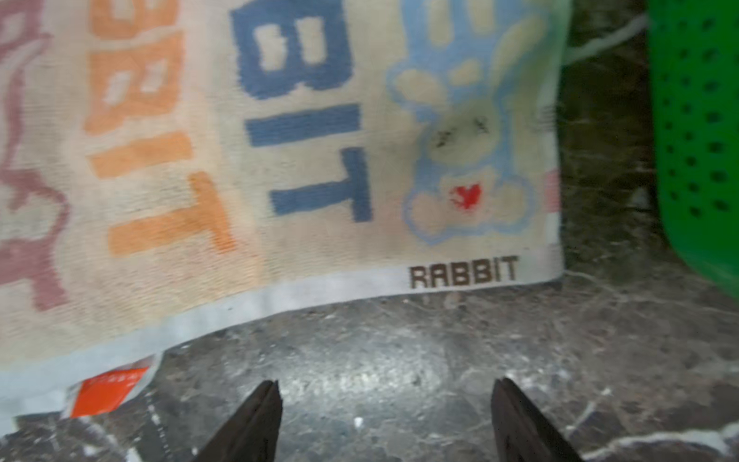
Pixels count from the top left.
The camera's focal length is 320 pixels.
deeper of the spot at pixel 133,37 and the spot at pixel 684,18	The spot at pixel 133,37
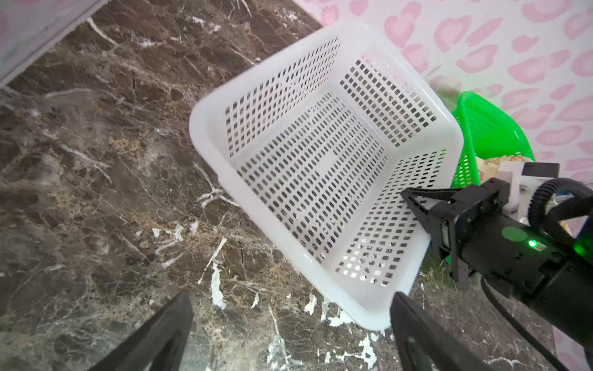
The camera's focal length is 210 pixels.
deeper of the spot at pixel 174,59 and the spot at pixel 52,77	The spot at pixel 174,59
